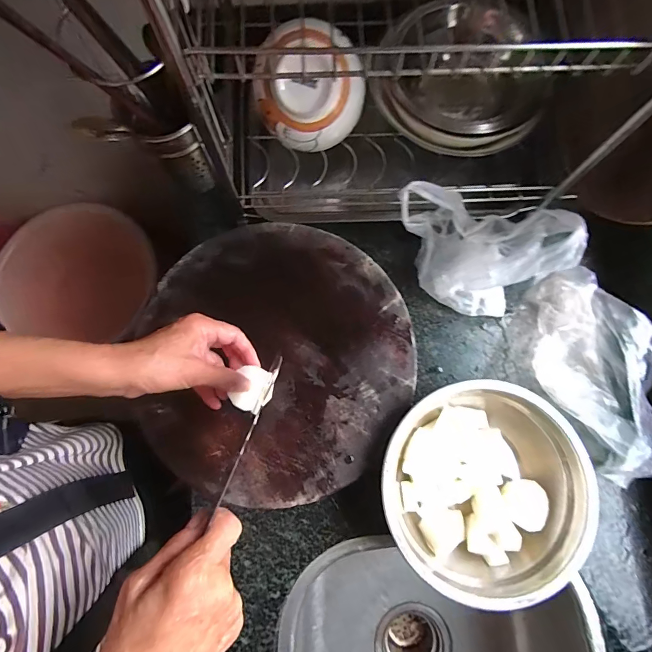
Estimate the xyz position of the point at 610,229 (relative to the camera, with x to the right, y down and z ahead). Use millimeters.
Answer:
(392, -133, 521)

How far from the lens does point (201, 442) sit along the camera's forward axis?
401 millimetres

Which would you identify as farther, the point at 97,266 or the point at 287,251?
the point at 97,266

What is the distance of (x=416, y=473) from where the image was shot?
418 mm

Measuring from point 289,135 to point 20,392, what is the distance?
352 millimetres

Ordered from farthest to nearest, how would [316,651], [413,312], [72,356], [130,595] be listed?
[316,651]
[413,312]
[72,356]
[130,595]

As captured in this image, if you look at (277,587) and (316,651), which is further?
(316,651)

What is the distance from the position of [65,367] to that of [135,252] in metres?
0.750

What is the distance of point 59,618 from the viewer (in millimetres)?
293

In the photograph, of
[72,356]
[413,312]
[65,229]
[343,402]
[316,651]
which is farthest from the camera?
[65,229]

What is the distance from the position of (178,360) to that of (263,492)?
170 millimetres

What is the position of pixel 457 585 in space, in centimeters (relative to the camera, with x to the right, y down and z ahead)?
(12.8, 25.4, 37.0)

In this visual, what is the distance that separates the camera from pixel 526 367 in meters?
0.469

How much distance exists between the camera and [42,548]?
0.296 m

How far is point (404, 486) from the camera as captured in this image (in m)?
0.421

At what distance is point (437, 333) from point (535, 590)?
0.275 meters

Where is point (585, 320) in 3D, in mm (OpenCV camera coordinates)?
(289, -6, 423)

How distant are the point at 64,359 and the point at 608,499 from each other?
576mm

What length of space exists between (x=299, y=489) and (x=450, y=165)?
46.5 cm

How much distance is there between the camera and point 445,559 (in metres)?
0.393

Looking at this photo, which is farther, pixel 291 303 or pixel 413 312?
pixel 413 312

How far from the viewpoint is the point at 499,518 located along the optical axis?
1.331 feet

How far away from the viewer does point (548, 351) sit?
42.0 cm
